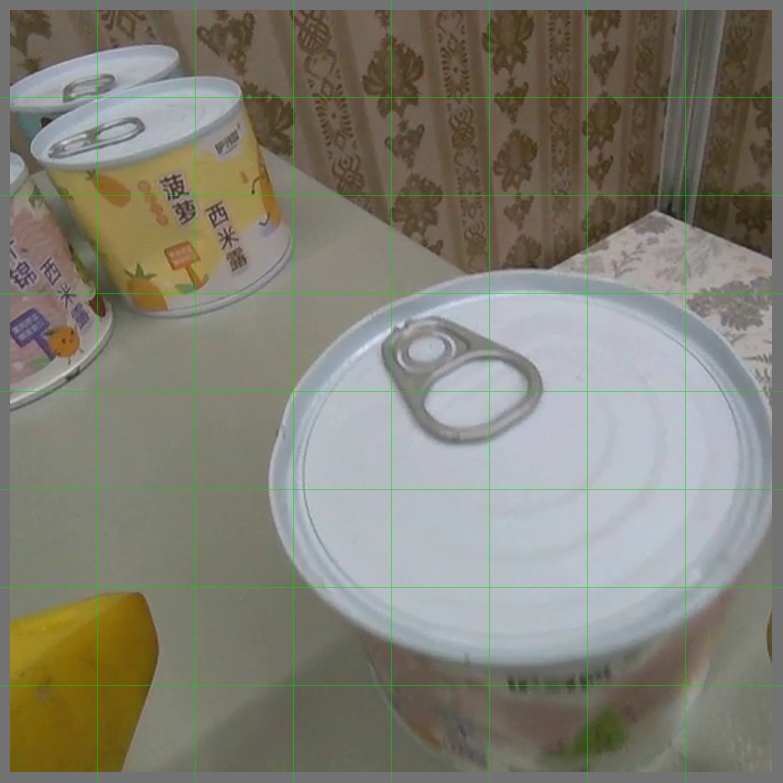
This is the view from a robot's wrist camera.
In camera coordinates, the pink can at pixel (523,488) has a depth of 9 centimetres.
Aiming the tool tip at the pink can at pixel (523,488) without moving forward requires 1 centimetre right and 2 centimetres up.
